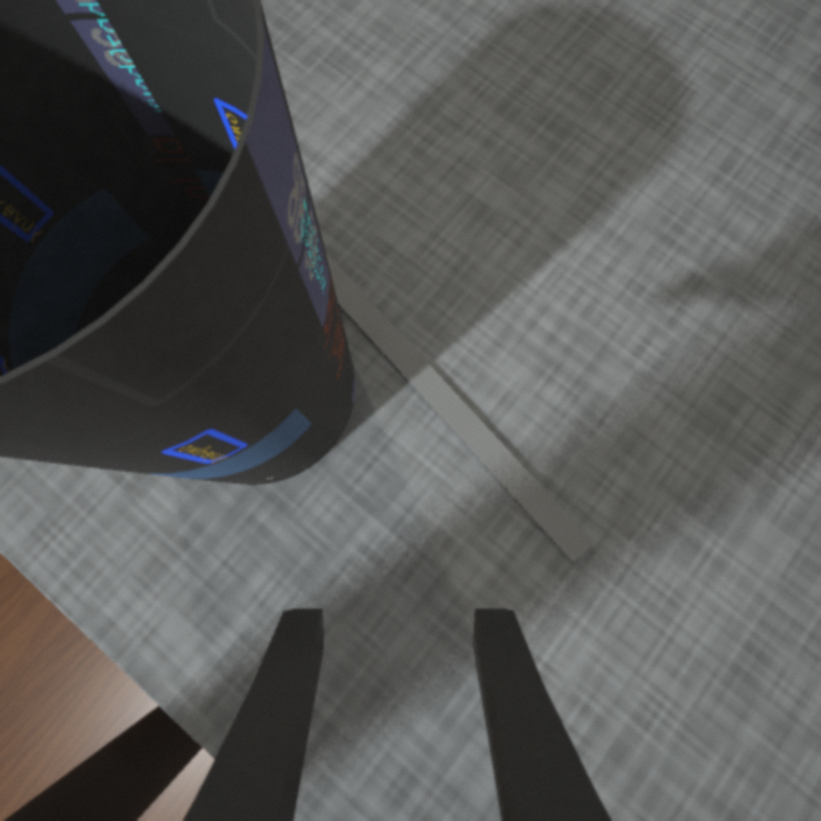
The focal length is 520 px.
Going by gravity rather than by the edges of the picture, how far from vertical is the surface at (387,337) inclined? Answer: 90°
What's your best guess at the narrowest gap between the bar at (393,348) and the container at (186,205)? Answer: 0.4 inches
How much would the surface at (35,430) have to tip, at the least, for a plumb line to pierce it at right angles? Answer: 89°
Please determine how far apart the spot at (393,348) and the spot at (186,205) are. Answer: 4.7 inches
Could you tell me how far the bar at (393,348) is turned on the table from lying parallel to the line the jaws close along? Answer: 49°
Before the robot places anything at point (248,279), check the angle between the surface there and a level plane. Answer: 89°
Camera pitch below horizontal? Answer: 78°
